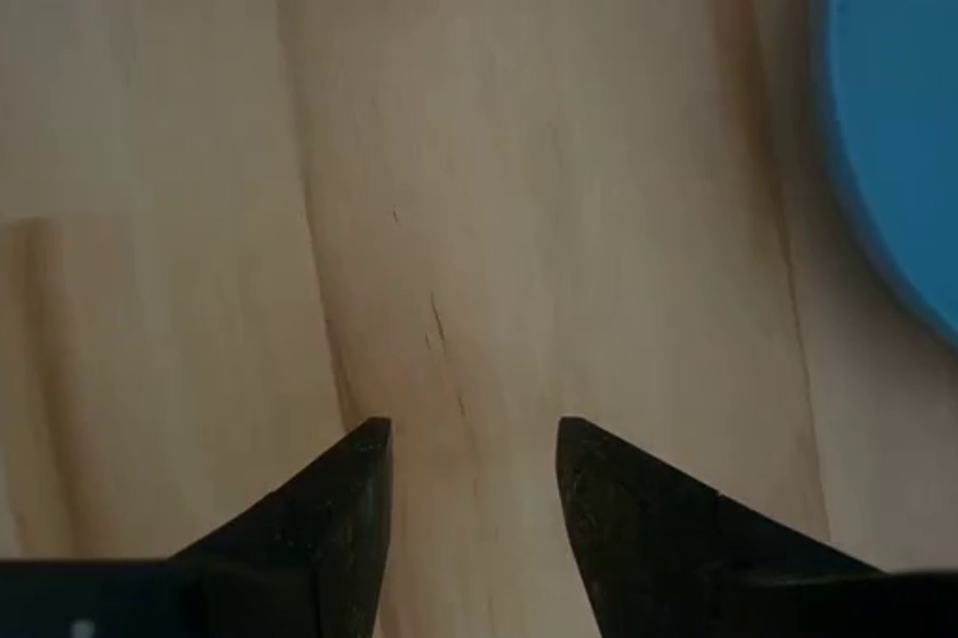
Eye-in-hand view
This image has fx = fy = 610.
Operator check: the blue plate @ (934, 170) left or right of TCP?
right

how far forward must the claw go to be level with the blue plate @ (934, 170)
Measure in inches. Number only.
3.4

In camera terms, does the TCP go up or down to point at the blue plate @ (934, 170)?
up

